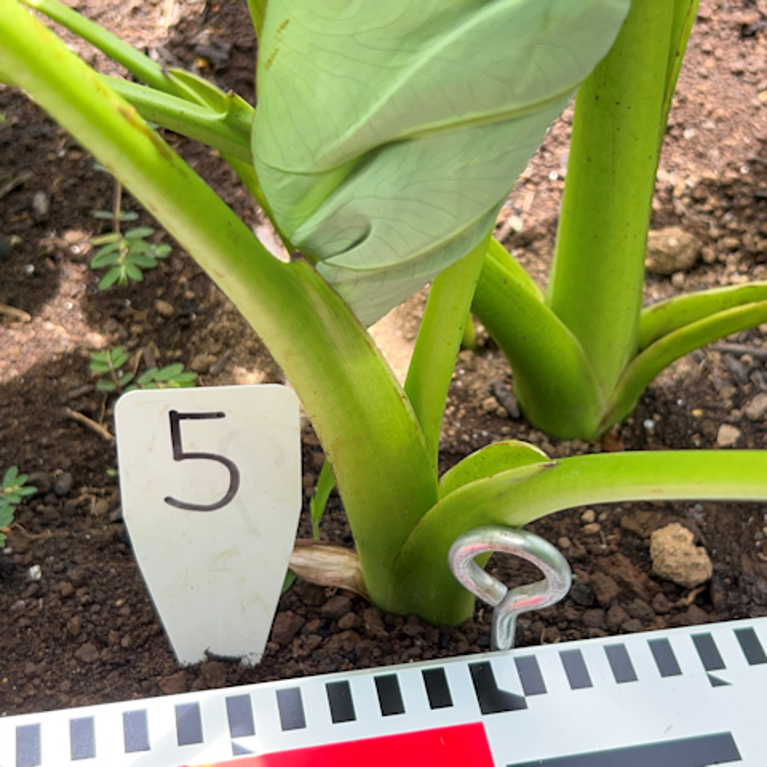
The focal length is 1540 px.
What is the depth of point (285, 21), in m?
0.268
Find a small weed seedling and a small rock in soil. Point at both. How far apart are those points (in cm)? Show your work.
Small weed seedling: pixel (123, 246), depth ≈ 42.1 cm
Small rock in soil: pixel (679, 556), depth ≈ 39.4 cm
Difference in the image plane ≈ 17.0 cm
Depth difference = 42.1 − 39.4 = 2.7 cm
Total distance = √(difference in the image plane² + depth difference²) = √(17.0² + 2.7²) = 17.2 cm
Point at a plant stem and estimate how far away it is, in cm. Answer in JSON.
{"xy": [441, 344], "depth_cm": 32.8}
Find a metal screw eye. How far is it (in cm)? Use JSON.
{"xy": [497, 588], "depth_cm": 32.5}
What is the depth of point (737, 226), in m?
0.496
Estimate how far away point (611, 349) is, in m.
0.403
